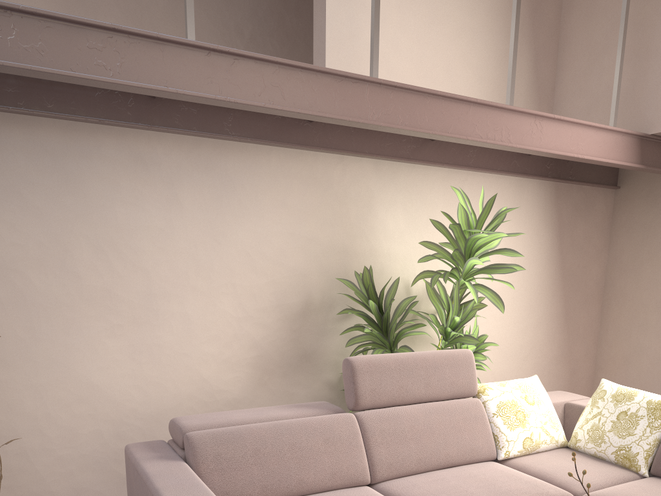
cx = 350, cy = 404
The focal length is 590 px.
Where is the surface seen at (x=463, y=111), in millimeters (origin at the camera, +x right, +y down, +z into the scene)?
(591, -1525, 3048)

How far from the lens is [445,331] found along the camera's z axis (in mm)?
3343

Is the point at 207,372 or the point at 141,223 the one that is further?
the point at 207,372

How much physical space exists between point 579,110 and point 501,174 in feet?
2.50

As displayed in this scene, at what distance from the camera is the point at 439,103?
2.97m

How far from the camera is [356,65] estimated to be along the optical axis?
3.55m

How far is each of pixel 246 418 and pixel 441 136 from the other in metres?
1.75

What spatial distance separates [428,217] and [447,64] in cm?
100

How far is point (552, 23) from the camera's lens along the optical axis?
422 centimetres

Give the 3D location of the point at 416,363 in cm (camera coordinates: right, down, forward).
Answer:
(33, -21, 297)

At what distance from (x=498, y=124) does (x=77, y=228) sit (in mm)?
2263

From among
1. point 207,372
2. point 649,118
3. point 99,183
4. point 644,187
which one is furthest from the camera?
point 644,187

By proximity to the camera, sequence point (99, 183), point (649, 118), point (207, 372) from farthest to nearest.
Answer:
point (649, 118) > point (207, 372) > point (99, 183)

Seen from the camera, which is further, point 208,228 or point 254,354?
point 254,354

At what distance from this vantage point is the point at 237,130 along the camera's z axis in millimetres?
3171

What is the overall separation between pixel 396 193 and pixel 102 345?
203 centimetres

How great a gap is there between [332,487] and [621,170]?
3.80m

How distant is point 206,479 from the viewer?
92.5 inches

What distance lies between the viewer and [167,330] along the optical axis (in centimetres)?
322

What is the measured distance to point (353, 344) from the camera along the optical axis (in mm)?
3612

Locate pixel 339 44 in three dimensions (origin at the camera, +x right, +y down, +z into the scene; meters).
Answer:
(-0.06, -2.13, 3.47)

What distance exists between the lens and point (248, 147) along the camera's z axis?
10.6 ft

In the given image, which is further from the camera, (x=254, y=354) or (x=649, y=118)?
(x=649, y=118)
